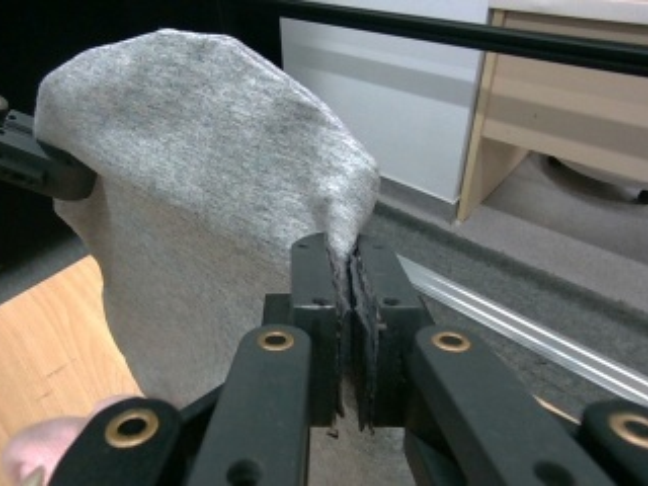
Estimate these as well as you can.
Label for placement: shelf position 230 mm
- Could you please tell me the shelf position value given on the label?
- The shelf position given on the label is 230 mm.
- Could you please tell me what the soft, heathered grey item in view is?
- A piece of grey fabric
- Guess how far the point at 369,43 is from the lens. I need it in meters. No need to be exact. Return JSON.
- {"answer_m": 1.38}
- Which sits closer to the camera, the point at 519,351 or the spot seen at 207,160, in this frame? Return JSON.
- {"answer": "spot seen at 207,160"}
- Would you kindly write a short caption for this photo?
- Robot grippers holding up grey cloth
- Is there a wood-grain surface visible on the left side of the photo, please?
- Yes, there is.
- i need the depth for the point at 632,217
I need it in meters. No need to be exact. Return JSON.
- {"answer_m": 1.49}
